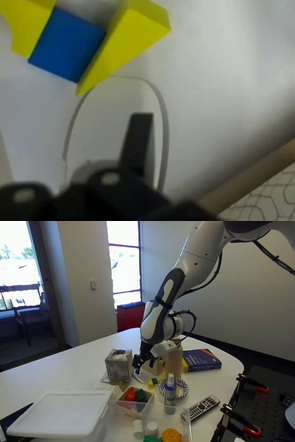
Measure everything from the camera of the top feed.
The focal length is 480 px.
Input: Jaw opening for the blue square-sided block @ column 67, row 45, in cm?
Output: 2.9
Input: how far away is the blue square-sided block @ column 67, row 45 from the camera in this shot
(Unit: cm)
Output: 25.6
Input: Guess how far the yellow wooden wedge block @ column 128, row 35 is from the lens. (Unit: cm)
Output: 24.9
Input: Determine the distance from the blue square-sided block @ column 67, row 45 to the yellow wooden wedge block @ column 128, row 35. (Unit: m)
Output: 0.034
